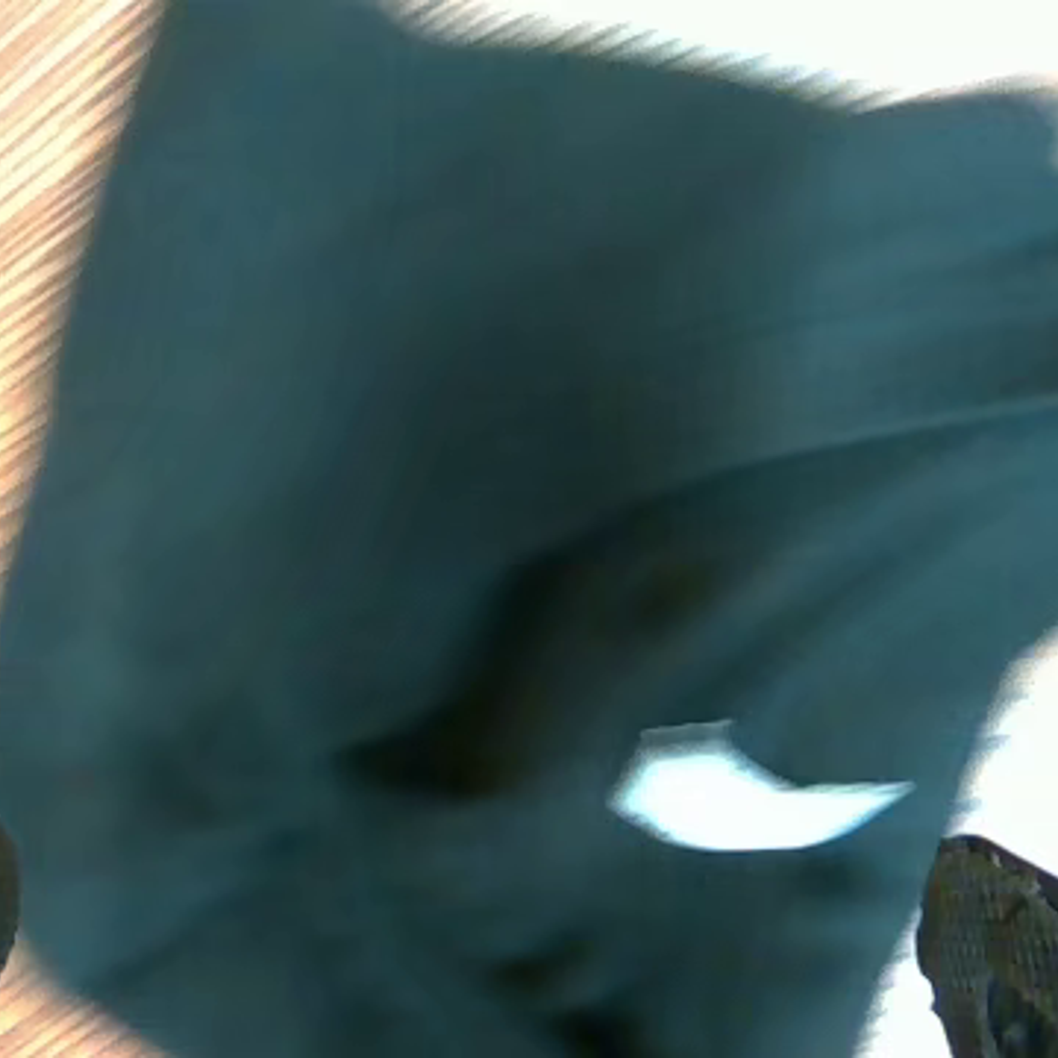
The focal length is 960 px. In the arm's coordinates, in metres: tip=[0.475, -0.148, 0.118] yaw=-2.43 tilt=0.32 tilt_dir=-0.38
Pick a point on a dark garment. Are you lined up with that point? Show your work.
Dark garment: pixel (624, 412)
Going straight down, the gripper lands at: (550, 590)
Offset right in the image ≈ 0.016 m
Offset up in the image ≈ 0.039 m
Image right, in the arm's axes = (cos(yaw), sin(yaw)) = (cos(-2.43), sin(-2.43)) = (-0.757, -0.653)
Image up, in the arm's axes = (-sin(yaw), cos(yaw)) = (0.653, -0.757)
Move = offset right * image right + offset up * image up = 0.016 * (-0.757, -0.653) + 0.039 * (0.653, -0.757) = (0.013, -0.040) m
Target = tip + move = (0.475, -0.148) + (0.013, -0.040) = (0.488, -0.188) m
Length of the move = sqrt(0.013^2 + (-0.040)^2) = 0.042 m
Lined up (within 0.02 m)? 0.042 >= 0.02, so no
